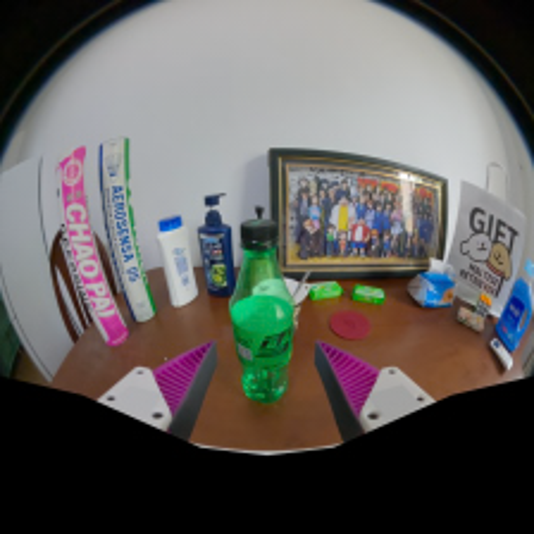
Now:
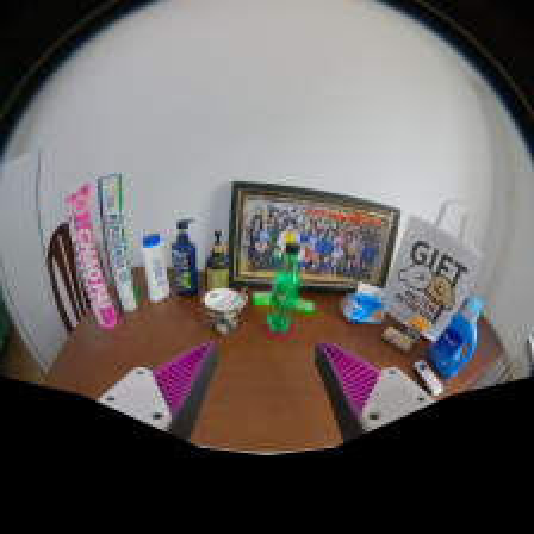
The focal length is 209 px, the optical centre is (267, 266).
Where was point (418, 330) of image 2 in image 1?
[487, 306]
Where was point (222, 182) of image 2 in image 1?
[256, 154]
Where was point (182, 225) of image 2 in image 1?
[211, 200]
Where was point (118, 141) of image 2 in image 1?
[124, 126]
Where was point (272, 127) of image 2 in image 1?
[305, 93]
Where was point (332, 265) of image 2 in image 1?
[392, 244]
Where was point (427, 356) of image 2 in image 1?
[496, 333]
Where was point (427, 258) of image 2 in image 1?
[485, 225]
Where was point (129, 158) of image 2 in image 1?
[139, 141]
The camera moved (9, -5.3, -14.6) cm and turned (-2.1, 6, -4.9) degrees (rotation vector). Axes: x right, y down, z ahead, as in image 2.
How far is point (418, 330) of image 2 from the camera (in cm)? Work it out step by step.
Match in image 1: (487, 306)
Lens distortion: too large to triangulate
Depth ≈ 51.0 cm
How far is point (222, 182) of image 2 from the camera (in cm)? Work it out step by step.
Match in image 1: (256, 154)
Lens distortion: too large to triangulate
Depth ≈ 65.3 cm
